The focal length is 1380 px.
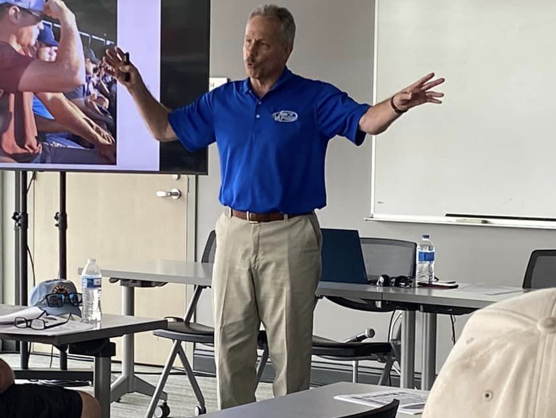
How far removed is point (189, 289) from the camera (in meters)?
9.10

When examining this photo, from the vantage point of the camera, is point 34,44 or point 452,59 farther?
point 452,59

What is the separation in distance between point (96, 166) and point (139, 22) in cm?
75

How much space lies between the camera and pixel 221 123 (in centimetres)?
562

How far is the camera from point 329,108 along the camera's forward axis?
5.53 metres

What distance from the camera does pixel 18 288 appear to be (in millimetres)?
7299

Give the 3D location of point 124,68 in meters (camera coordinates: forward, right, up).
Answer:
(5.36, -0.60, 0.54)

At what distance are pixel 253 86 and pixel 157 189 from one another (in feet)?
12.1

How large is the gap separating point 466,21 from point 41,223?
3.22 metres

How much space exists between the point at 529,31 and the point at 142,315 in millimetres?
3213

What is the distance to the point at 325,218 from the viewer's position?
8802mm

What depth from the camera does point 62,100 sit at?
6901 mm

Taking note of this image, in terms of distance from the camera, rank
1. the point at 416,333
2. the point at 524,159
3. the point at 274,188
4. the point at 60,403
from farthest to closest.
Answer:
the point at 524,159
the point at 416,333
the point at 274,188
the point at 60,403

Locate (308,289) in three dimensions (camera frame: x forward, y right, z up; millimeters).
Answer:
(5486, 121, -319)

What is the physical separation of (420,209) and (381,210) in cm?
25

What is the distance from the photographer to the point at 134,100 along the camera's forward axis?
5611 millimetres

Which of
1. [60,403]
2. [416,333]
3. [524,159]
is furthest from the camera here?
[524,159]

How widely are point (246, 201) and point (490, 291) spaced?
142 cm

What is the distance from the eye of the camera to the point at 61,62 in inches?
272

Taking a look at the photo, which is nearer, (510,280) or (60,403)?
(60,403)

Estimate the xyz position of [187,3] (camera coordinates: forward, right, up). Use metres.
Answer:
(6.83, -0.45, 1.01)

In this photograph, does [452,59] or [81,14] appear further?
[452,59]

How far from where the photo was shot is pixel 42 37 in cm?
694
